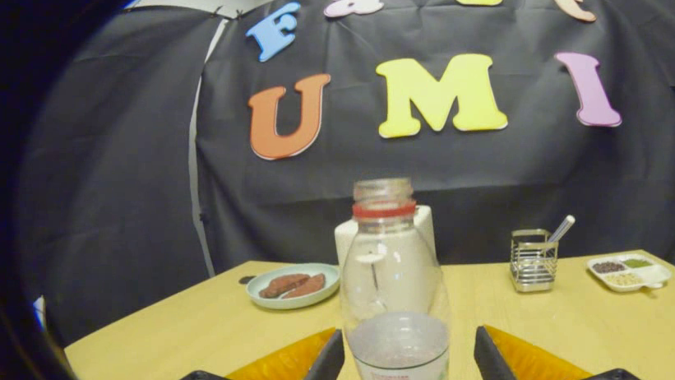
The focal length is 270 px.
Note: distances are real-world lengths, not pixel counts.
Now find how far the spot at pixel <472, 366> is from the spot at pixel <404, 374>. Answer: 0.164 m.
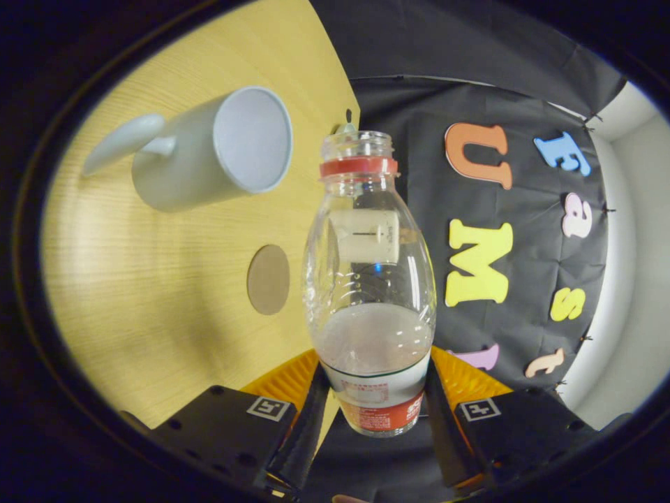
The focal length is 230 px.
Now find how far the spot at pixel <331, 364> is from the spot at pixel <389, 316>. Answer: 0.041 m.
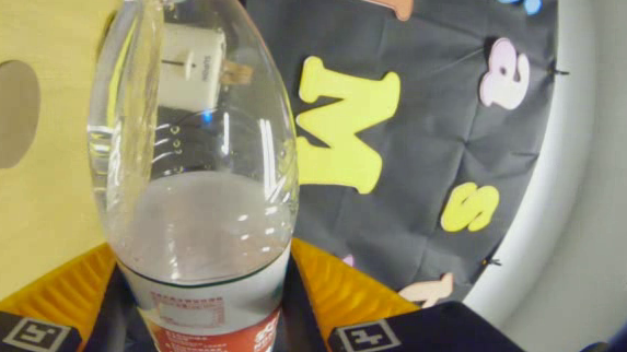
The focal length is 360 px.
Now find how far the spot at pixel <207, 85> is from the spot at pixel <345, 232>. Answer: 0.977 m.
